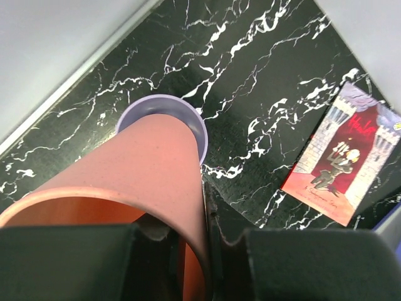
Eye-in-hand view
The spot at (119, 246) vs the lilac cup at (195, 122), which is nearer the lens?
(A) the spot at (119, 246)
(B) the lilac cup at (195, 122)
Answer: A
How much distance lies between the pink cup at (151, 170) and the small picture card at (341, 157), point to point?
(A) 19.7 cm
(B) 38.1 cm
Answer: B
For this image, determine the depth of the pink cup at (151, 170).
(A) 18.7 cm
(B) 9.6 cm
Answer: B
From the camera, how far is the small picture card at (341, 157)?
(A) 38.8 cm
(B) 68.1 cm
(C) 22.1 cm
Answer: A
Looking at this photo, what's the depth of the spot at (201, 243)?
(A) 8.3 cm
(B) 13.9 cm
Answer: A
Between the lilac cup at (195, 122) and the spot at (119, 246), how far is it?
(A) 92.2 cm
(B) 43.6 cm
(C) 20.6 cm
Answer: C
